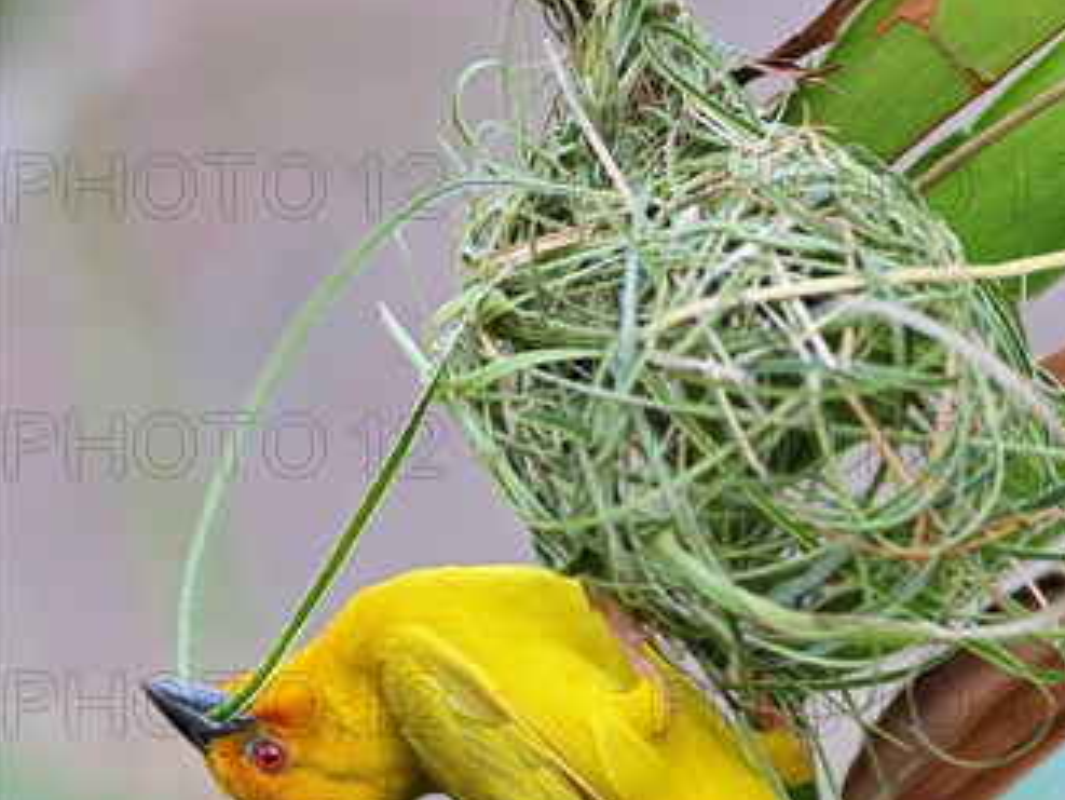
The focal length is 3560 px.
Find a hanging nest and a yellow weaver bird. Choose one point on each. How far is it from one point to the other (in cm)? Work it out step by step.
Hanging nest: pixel (749, 367), depth ≈ 51.9 cm
Yellow weaver bird: pixel (535, 749), depth ≈ 58.9 cm
Difference in the image plane ≈ 6.4 cm
Depth difference = 58.9 - 51.9 = 7.0 cm
Straight-line distance = √(difference in the image plane² + depth difference²) = √(6.4² + 7.0²) = 9.5 cm
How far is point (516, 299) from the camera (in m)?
0.537
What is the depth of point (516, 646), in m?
0.600
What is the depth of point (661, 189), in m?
0.537
